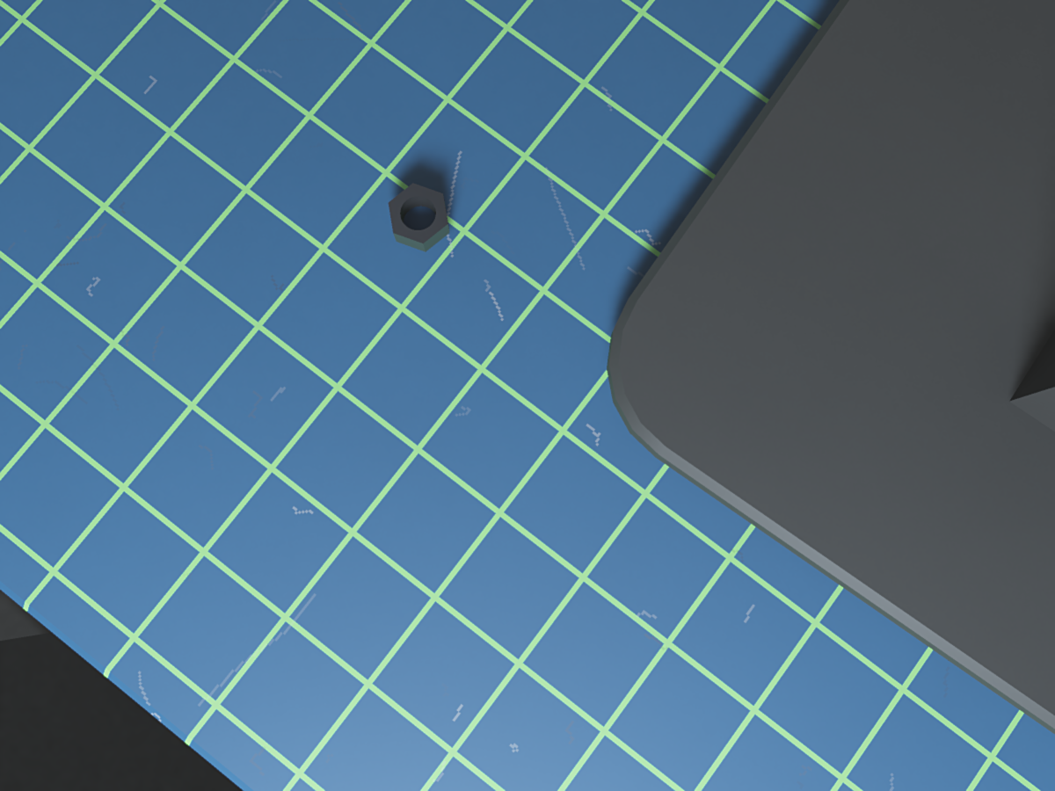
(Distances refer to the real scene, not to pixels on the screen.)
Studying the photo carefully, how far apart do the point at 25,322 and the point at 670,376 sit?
14.9cm

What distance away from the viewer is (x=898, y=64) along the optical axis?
23.7 centimetres

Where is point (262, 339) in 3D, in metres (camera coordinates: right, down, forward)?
(-0.062, -0.013, 0.235)

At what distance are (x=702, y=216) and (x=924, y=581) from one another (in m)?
0.094

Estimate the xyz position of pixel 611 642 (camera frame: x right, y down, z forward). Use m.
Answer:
(0.019, 0.055, 0.225)

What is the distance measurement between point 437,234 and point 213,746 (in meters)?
0.124

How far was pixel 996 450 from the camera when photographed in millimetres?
223

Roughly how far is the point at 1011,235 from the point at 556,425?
4.43 inches

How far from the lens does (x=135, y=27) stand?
24.6 centimetres

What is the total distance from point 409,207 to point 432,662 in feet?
0.344

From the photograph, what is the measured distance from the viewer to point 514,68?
9.69 inches

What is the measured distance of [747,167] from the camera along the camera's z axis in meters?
0.232

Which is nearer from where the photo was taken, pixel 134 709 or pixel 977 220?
pixel 977 220

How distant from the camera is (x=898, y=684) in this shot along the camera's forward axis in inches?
8.83

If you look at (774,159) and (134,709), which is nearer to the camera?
(774,159)

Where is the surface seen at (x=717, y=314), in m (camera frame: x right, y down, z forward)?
(0.043, -0.018, 0.227)

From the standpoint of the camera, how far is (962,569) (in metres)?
0.218

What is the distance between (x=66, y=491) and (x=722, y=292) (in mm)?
155

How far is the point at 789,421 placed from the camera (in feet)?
0.732

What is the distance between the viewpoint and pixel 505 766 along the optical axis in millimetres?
220

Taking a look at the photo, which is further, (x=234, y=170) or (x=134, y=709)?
(x=134, y=709)
